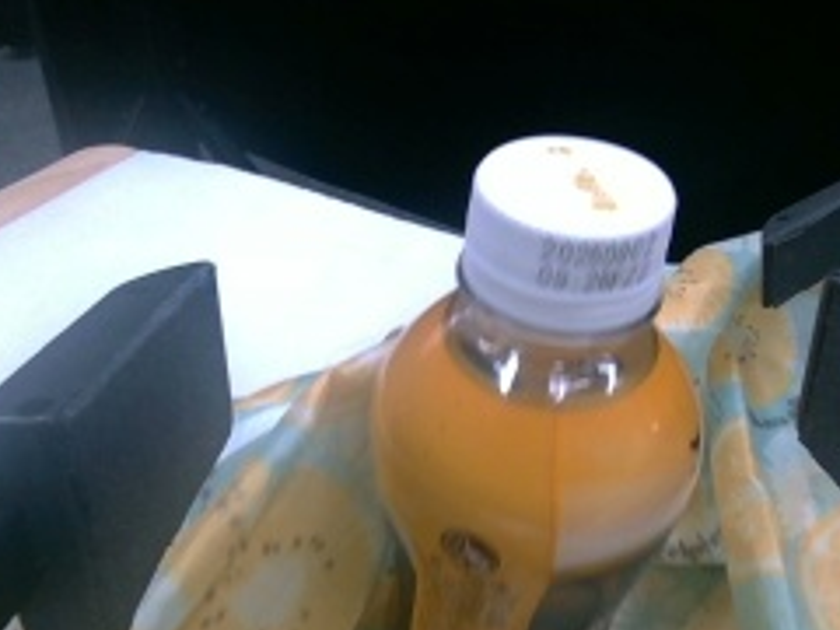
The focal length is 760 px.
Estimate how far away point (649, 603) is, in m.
0.23
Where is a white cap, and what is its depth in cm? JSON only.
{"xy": [572, 211], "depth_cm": 10.7}
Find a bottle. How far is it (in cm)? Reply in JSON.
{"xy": [533, 404], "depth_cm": 12.1}
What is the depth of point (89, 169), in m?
0.46
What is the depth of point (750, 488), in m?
0.20
